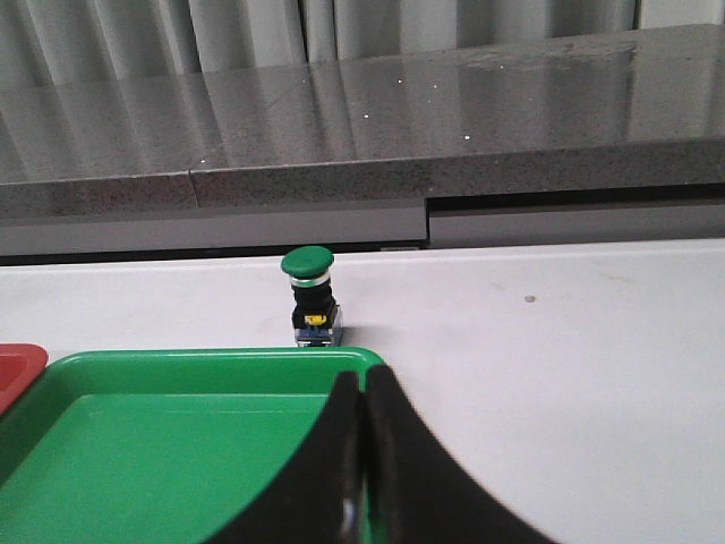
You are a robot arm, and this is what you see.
Query: For this image, determine the depth of the spot at pixel (520,484).
Result: 30.4 cm
Query: closer one? the spot at pixel (408,247) / the spot at pixel (182,427)
Result: the spot at pixel (182,427)
Query: Which is the more distant of the spot at pixel (459,417) and the spot at pixel (28,22)?
Result: the spot at pixel (28,22)
Query: Distance, the spot at pixel (408,247) to the spot at pixel (182,427)?
Result: 28.6 cm
